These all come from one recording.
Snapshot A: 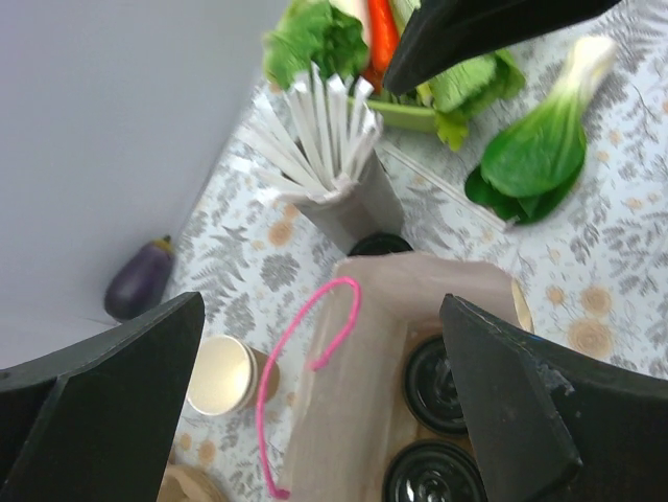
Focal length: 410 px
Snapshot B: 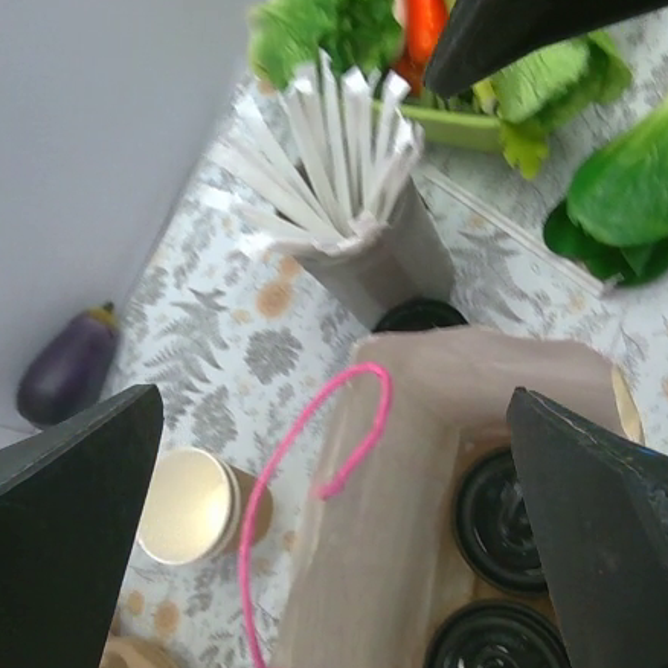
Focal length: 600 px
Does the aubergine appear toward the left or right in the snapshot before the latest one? left
